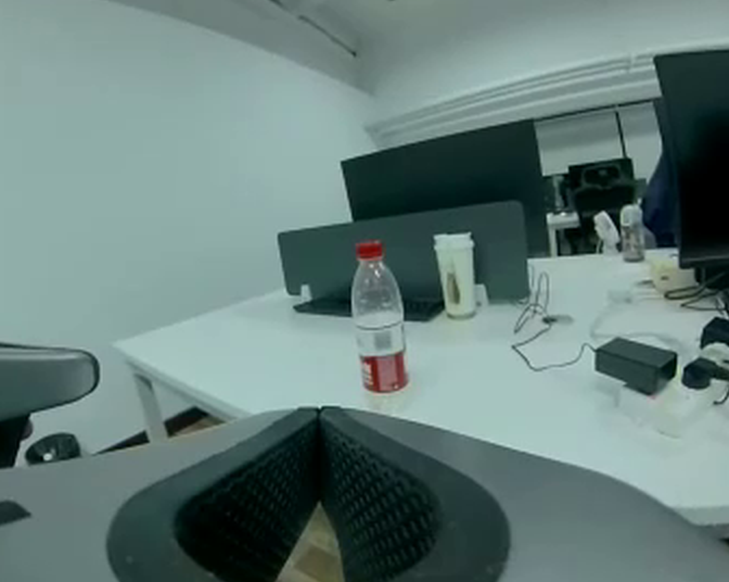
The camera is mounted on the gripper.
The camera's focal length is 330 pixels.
If you stretched a string from the point at (428,413) straight to the point at (337,35), how long would it be? A rough figure will do.
about 4.0 m

So how far is the point at (259,255) from the point at (469,20)? A rough figure will do.
about 3.2 m

In this image, is the point at (547,48) over 1 m away from the camera? Yes or no?
yes

Which of the point at (428,413) and the point at (315,24) is at the front, depth-wise?
the point at (428,413)

The point at (337,35) vs the point at (218,203): is the first one nearer the camera? Yes or no?
no

Report the depth value at the point at (259,255). A rough figure will do.
about 2.1 m

